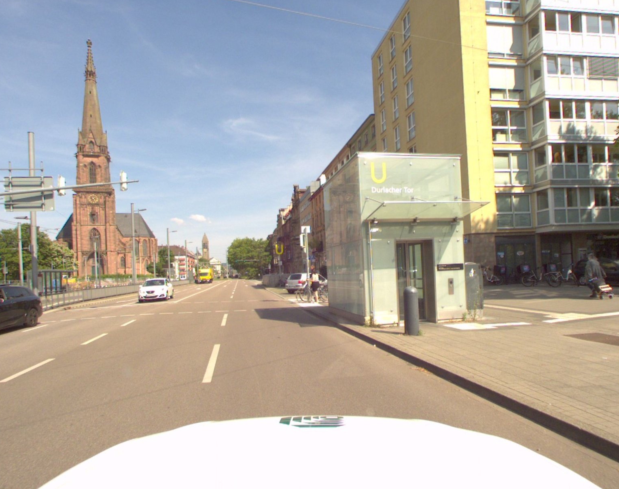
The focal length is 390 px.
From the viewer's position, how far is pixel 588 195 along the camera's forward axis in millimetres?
24626

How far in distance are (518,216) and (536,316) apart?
17.0 meters

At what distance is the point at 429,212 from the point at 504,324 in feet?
10.5

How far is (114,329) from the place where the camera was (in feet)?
36.1

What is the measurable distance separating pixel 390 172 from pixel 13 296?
12.7m

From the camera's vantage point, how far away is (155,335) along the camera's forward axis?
9.59m

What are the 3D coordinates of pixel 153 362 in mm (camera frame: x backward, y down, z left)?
(-6591, 2005, 2667)

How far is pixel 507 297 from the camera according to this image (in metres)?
15.2

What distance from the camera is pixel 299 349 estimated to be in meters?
7.37

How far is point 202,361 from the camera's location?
21.5 ft

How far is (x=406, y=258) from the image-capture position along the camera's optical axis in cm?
1030

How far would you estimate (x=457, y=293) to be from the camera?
399 inches

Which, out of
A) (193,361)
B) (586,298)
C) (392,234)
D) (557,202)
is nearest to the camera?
(193,361)

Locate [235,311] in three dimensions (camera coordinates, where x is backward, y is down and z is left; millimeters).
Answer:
(-15149, 2603, 2870)

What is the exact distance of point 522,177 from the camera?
2555 centimetres

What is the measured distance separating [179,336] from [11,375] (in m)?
3.77

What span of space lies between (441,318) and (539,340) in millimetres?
2971

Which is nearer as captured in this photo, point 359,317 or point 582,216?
point 359,317

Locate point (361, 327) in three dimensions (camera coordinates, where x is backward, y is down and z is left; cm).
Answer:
(-924, 195, -124)

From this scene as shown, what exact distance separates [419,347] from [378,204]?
4.01 m

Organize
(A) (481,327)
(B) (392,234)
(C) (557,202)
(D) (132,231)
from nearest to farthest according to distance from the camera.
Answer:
(A) (481,327)
(B) (392,234)
(C) (557,202)
(D) (132,231)

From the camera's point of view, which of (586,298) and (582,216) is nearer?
(586,298)

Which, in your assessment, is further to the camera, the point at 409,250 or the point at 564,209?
the point at 564,209
